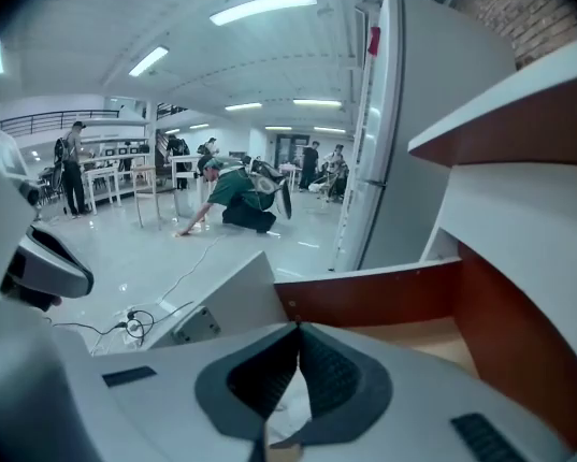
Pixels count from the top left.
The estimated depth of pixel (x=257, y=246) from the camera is 148 cm.
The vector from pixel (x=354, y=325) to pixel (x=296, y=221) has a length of 203 cm.
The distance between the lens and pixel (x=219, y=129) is 399 cm.
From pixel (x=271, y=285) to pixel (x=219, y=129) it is 508 cm.
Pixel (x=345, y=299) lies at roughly 20 cm from the camera.
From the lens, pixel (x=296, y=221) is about 222 cm away.
